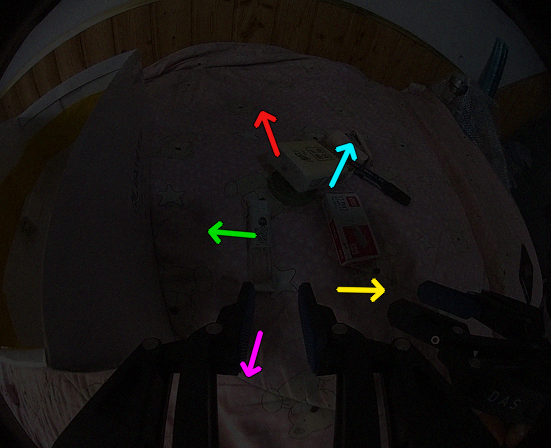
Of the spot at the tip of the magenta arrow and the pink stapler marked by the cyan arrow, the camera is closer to the spot at the tip of the magenta arrow.
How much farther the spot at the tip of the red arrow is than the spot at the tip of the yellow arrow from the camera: 0.11 m.
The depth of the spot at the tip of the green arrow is 0.18 m.
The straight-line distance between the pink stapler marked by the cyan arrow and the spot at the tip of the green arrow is 0.19 m.
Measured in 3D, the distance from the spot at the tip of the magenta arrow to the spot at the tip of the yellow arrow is 0.13 m.
